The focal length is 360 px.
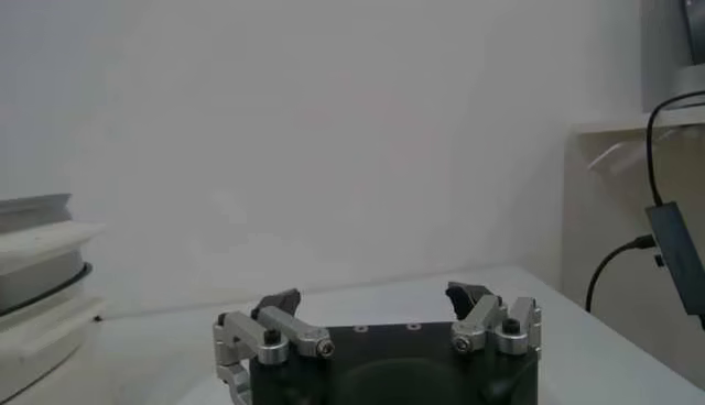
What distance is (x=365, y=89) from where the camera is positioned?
574 millimetres

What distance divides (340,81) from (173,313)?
1.593 ft

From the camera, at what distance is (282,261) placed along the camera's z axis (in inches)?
24.58

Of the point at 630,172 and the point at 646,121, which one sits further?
the point at 630,172

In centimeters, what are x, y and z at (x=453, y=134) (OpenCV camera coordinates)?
(15.8, -12.0, 58.7)

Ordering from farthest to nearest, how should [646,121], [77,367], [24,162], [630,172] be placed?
1. [24,162]
2. [630,172]
3. [646,121]
4. [77,367]

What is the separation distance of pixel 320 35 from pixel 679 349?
2.325 feet

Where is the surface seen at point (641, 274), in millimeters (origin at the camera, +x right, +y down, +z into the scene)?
(434, 99, 544)

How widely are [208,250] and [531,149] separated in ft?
1.856

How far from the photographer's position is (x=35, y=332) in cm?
24.4

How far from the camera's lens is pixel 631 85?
1.879 feet

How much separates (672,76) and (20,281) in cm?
84.7

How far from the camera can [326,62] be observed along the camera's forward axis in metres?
0.566

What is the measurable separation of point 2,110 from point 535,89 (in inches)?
33.52

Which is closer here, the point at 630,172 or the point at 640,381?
the point at 640,381

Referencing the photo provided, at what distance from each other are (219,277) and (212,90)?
312 millimetres

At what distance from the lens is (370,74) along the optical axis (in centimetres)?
57.0

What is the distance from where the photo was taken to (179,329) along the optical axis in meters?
0.557

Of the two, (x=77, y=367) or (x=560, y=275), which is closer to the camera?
(x=77, y=367)

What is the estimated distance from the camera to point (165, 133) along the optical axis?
584 mm

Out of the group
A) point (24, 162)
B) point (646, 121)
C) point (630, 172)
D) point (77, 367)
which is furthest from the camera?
point (24, 162)

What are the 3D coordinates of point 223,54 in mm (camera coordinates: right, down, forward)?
(-207, -242, 564)

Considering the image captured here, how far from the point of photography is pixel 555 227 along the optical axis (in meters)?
0.616
